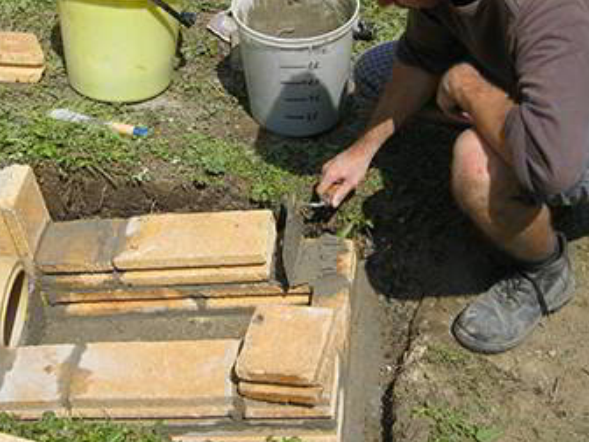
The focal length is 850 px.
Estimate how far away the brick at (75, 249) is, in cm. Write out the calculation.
Edges: (37, 248), (123, 243)
True size ≈ 33.9 cm
Size in pixels = √((123 - 37)² + (248 - 243)²) = 86 px
Depth = focal length · true size / size in pixels = 850 · 33.9 / 86 = 335.1 cm
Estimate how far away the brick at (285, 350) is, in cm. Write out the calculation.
Edges: (241, 344), (329, 344)
True size ≈ 27.7 cm
Size in pixels = 329 - 241 = 88 px
Depth = focal length · true size / size in pixels = 850 · 27.7 / 88 = 267.6 cm
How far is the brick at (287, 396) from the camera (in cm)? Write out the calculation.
Edges: (243, 409), (338, 385)
True size ≈ 31.5 cm
Size in pixels = √((338 - 243)² + (409 - 385)²) = 98 px
Depth = focal length · true size / size in pixels = 850 · 31.5 / 98 = 273.2 cm
